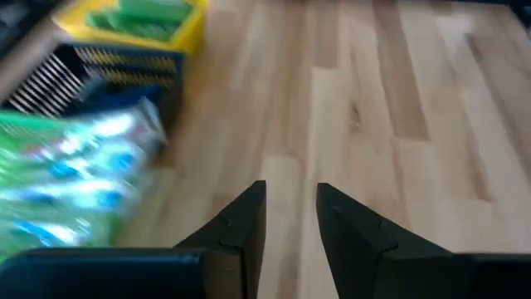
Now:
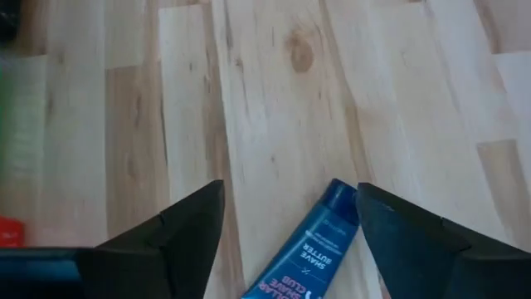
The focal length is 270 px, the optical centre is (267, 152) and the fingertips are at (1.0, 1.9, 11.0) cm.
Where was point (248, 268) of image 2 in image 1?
out of view
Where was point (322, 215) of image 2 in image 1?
out of view
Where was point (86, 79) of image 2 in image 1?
[196, 197]
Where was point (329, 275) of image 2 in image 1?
out of view
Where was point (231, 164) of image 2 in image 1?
out of view
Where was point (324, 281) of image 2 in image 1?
out of view
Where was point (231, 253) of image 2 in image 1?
out of view
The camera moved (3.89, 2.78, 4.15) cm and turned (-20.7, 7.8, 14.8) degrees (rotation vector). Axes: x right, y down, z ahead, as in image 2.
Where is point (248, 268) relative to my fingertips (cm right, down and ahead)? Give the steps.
Match in image 1: out of view, so can't triangulate
Estimated depth ≈ 17.8 cm
Right of the camera = (x − centre x) × depth / focal length = (248 − 267) × 17.8 / 270 = -1.3 cm
Down from the camera = (y − centre y) × depth / focal length = (268 − 152) × 17.8 / 270 = 7.6 cm
From the fingertips = (right, down, depth) − fingertips = (-1.3, 7.6, 17.8) − (1.0, 1.9, 11.0) = (-2.3, 5.7, 6.8) cm
Would closing now pinch that exact spot? no
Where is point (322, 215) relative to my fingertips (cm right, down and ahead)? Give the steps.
Match in image 1: out of view, so can't triangulate
Estimated depth ≈ 16.3 cm
Right of the camera = (x − centre x) × depth / focal length = (322 − 267) × 16.3 / 270 = 3.3 cm
Down from the camera = (y − centre y) × depth / focal length = (215 − 152) × 16.3 / 270 = 3.8 cm
From the fingertips = (right, down, depth) − fingertips = (3.3, 3.8, 16.3) − (1.0, 1.9, 11.0) = (2.3, 1.9, 5.3) cm
Would closing now pinch that exact spot? no
